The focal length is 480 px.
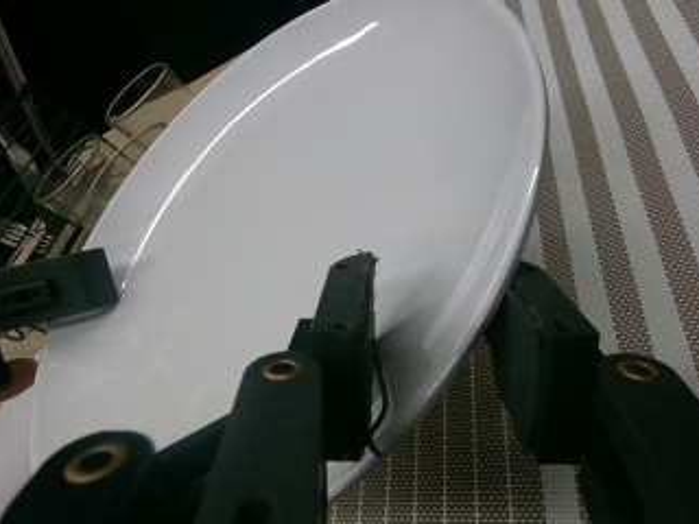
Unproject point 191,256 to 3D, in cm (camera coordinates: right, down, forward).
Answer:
(-6.6, -0.2, 20.5)

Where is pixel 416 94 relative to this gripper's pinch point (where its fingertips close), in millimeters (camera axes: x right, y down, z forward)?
(4, -63, 47)

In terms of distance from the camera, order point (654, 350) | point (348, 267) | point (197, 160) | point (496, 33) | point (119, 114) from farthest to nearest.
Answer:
point (119, 114), point (197, 160), point (654, 350), point (496, 33), point (348, 267)

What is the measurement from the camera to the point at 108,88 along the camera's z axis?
1.62m

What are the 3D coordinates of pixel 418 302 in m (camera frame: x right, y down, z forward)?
(0.015, 0.008, 0.099)

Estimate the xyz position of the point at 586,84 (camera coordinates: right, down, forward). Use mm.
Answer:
(133, -100, 254)

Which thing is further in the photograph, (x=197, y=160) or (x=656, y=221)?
(x=197, y=160)

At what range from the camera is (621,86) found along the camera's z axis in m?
0.24

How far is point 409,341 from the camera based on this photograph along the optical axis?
0.09m

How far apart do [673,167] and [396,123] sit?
13.3 cm

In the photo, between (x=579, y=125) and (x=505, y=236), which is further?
(x=579, y=125)

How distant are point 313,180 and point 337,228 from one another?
2.9cm

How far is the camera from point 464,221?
4.16 inches

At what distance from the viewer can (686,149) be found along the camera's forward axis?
0.654 ft

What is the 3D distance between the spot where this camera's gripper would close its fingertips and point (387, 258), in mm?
21

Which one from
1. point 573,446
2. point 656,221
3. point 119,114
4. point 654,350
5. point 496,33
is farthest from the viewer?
point 119,114

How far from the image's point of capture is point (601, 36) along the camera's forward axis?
26.8 cm

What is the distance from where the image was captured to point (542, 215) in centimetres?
22.3

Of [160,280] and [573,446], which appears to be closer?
[573,446]

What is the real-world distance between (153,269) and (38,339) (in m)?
0.33

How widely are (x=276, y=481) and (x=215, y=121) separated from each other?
0.684ft

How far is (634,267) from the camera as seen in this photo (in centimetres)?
18.5

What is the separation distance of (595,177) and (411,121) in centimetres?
11.5

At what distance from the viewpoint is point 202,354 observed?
172 millimetres

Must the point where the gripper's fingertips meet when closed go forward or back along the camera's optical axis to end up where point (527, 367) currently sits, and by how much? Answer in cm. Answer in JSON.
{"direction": "back", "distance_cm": 3.8}

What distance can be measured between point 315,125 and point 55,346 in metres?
0.14

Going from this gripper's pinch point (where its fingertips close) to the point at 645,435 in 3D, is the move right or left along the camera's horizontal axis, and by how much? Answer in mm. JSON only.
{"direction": "right", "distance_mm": 16}
